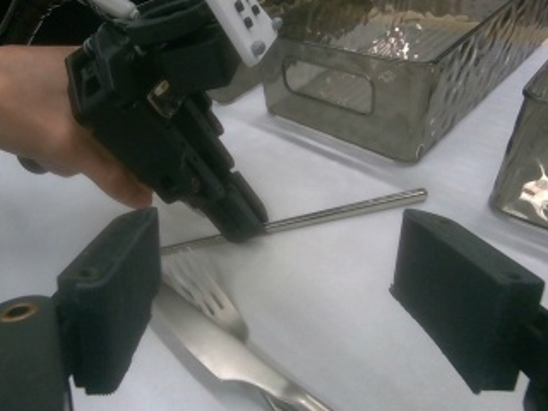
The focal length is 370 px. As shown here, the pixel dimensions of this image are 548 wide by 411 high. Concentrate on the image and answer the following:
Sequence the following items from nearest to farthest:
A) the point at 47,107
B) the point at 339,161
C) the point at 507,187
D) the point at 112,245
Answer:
the point at 112,245, the point at 47,107, the point at 507,187, the point at 339,161

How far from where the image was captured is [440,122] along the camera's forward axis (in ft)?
0.89

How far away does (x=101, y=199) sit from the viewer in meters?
0.29

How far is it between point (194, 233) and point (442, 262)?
0.626 ft

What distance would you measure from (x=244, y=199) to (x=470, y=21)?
363mm

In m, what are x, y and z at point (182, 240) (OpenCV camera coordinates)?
(-0.063, 0.024, 0.251)

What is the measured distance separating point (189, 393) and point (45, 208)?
0.686ft

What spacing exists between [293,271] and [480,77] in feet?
0.69

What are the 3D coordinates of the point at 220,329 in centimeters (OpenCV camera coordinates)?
(-2.8, 6.3, 18.7)

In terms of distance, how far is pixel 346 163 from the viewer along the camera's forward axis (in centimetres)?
28.8

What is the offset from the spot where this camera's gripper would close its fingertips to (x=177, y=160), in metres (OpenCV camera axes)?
(-0.047, -0.029, 0.064)

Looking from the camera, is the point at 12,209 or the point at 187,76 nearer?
the point at 187,76

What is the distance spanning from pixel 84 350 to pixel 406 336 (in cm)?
16.2

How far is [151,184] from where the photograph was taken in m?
0.18

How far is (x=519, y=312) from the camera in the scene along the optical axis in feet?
0.24

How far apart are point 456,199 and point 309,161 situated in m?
0.10

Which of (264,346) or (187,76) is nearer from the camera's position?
(187,76)

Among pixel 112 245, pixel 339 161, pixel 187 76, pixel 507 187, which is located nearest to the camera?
pixel 112 245

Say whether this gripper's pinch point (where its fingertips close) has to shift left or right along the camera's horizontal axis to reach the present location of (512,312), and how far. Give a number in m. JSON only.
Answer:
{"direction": "right", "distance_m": 0.045}

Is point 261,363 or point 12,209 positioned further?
point 12,209

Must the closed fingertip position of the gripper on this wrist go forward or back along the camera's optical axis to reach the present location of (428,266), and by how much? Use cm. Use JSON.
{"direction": "back", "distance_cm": 2.0}

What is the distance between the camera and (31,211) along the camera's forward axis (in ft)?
0.96

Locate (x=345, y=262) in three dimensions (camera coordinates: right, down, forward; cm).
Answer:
(4.1, 3.4, 22.3)

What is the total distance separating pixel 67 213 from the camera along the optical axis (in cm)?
28.7

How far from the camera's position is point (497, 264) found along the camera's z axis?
78mm

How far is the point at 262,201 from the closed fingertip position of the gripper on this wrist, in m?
0.16

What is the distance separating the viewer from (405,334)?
0.19 metres
